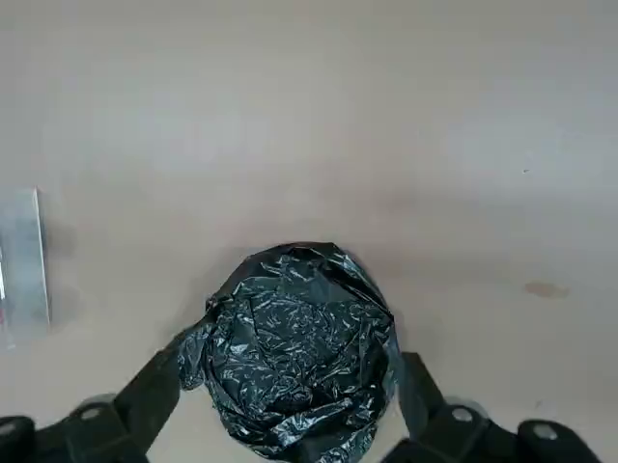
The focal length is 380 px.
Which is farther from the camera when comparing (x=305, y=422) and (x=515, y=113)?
(x=305, y=422)

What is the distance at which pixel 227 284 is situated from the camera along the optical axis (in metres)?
0.521

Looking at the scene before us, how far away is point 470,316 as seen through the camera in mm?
601

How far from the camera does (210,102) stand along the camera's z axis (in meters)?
0.549

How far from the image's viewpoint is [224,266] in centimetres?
59.6

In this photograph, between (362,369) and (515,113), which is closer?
(515,113)

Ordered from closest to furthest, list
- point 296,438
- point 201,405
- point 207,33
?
point 207,33, point 296,438, point 201,405

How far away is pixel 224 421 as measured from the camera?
2.057 feet

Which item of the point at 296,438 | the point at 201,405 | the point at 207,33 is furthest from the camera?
the point at 201,405

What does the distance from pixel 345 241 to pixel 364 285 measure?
7.3cm

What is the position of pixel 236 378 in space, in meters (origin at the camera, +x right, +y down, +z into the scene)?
(-0.124, 0.237, 0.624)

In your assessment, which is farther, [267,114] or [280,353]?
[280,353]

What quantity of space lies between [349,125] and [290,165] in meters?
0.104

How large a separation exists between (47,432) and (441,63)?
0.584 m

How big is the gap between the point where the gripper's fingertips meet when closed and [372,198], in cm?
43.9

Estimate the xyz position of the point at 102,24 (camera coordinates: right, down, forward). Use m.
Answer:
(-0.298, -0.305, 0.533)

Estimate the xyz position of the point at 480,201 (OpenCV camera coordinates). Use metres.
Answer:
(0.257, -0.054, 0.565)

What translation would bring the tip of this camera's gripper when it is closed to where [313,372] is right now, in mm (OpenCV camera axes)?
(13, 174, 462)

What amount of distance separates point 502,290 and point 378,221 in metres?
0.230

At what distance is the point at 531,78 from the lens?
1.736ft

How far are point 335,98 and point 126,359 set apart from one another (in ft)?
1.793

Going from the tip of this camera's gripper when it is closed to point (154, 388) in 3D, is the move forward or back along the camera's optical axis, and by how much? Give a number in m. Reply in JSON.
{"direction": "back", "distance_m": 0.038}

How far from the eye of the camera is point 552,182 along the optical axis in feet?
1.826

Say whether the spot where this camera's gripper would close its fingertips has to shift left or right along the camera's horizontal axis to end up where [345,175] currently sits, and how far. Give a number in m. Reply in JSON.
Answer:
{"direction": "right", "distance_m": 0.060}

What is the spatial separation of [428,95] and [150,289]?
0.524 m

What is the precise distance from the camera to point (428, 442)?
7.9cm

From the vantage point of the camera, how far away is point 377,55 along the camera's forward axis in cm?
53.0
